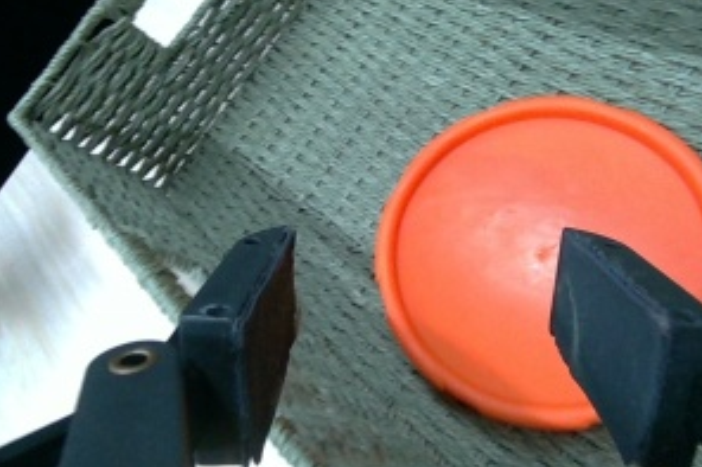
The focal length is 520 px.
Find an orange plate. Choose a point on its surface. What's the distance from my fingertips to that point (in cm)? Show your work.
Where the fingertips would meet: at (414, 255), depth ≈ 11.2 cm
Orange plate: at (553, 162), depth ≈ 24.5 cm
Forward = object depth - fingertip depth = 24.5 - 11.2 = 13.3 cm
Right of the fingertips ≈ 7.7 cm
Down from the fingertips ≈ -3.6 cm
Straight-line distance = √(forward² + right² + down²) = √(13.3² + 7.7² + (-3.6)²) = 15.8 cm
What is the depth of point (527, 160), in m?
0.251
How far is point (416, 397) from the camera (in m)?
0.250
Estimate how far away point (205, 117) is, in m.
0.379
